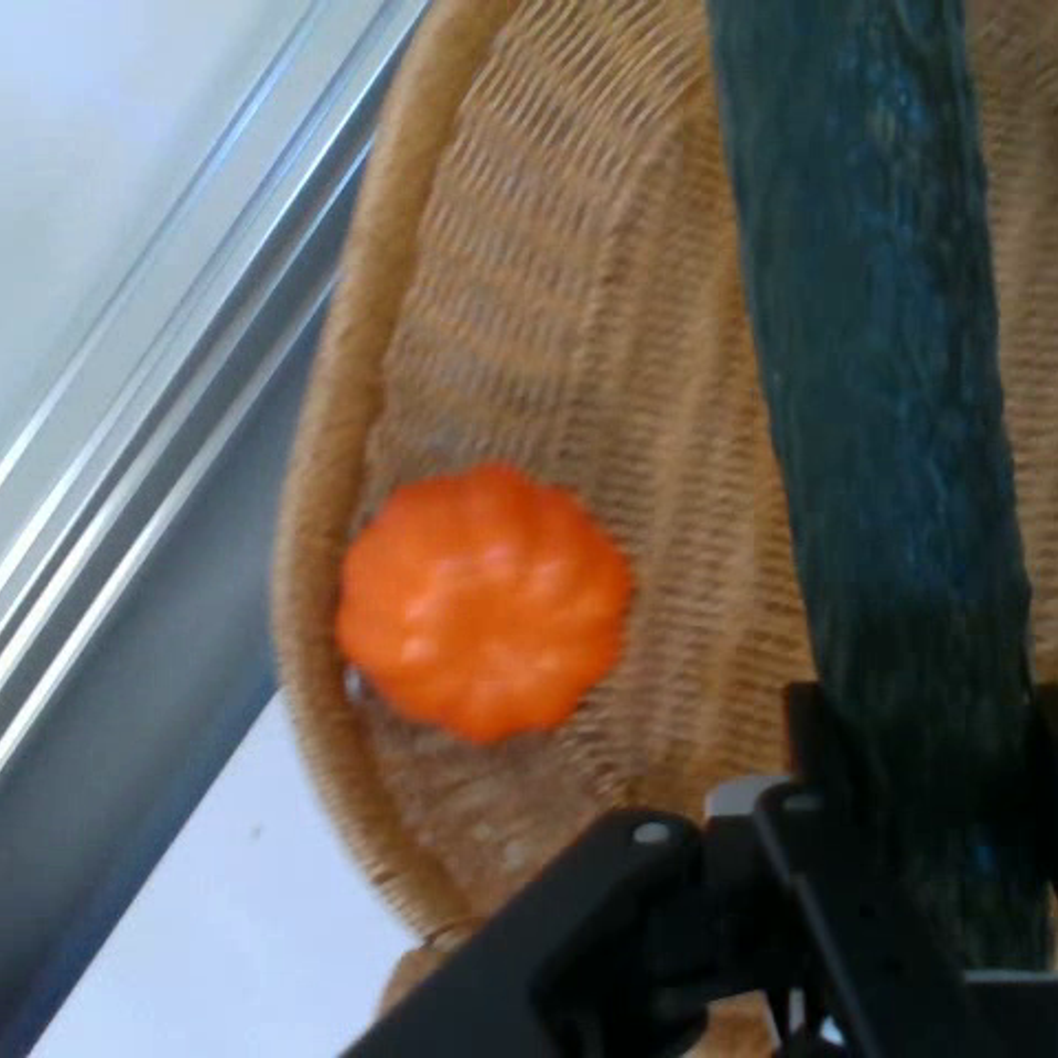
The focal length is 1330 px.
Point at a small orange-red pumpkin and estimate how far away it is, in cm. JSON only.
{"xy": [488, 596], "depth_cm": 36.7}
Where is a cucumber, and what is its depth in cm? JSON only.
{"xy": [882, 419], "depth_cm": 15.5}
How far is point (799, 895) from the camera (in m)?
0.12
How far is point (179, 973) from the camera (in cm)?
45.3
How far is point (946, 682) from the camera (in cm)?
16.1
